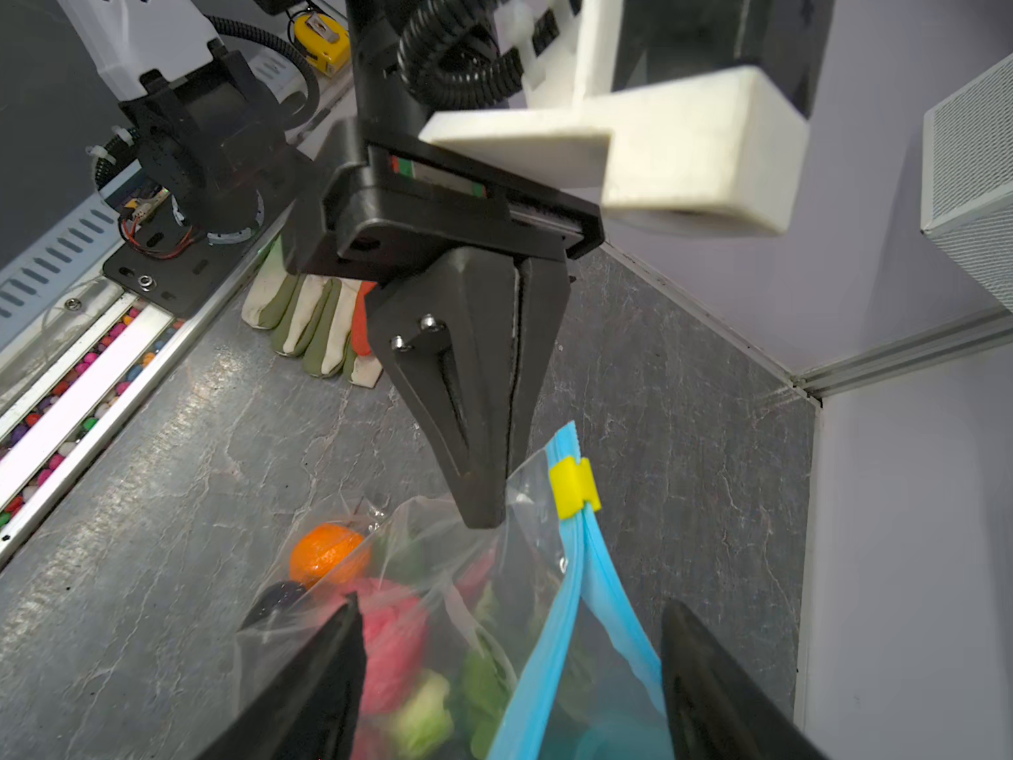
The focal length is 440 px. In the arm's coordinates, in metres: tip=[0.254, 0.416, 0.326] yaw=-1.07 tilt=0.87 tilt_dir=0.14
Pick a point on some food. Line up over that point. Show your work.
Food: pixel (332, 542)
Spot straight below the gripper: (359, 563)
Gap right in the picture: about -0.024 m
Gap up in the picture: about 0.016 m
Picture right, in the arm's axes = (cos(yaw), sin(yaw)) = (cos(-1.07), sin(-1.07)) = (0.480, -0.877)
Picture up, in the arm's axes = (-sin(yaw), cos(yaw)) = (0.877, 0.480)
Move = gap right * picture right + gap up * picture up = -0.024 * (0.480, -0.877) + 0.016 * (0.877, 0.480) = (0.003, 0.029) m
Target = tip + move = (0.254, 0.416) + (0.003, 0.029) = (0.257, 0.445) m
Length of the move = sqrt(0.003^2 + 0.029^2) = 0.029 m
Lined up before moving (within 0.02 m)? 0.029 >= 0.02, so no
